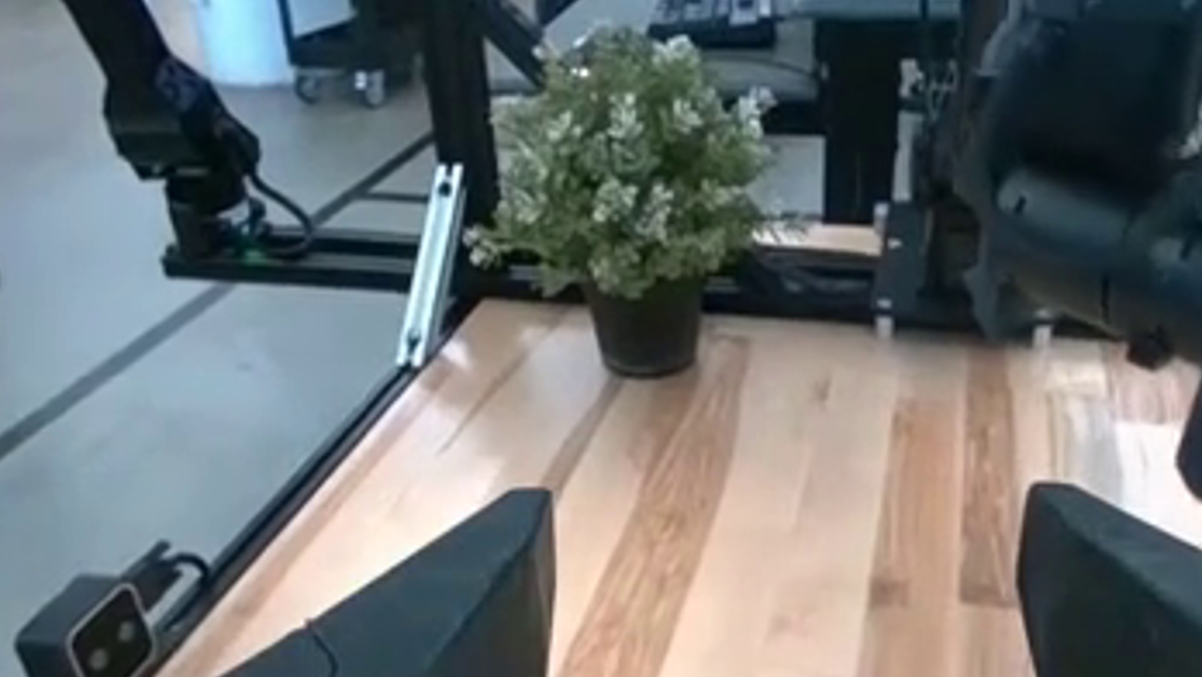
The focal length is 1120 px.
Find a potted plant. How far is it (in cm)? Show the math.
Location: (644, 170)
Edge pixels: (601, 298), (660, 42)
Size in the image = sqrt((660 - 601)^2 + (298 - 42)^2) = 263 px
Real size ≈ 15.4 cm
Depth = focal length * real size / size in the image = 1120 * 15.4 / 263 = 65.6 cm
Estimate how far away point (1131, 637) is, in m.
0.084
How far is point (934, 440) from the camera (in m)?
0.677
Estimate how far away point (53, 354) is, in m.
2.775
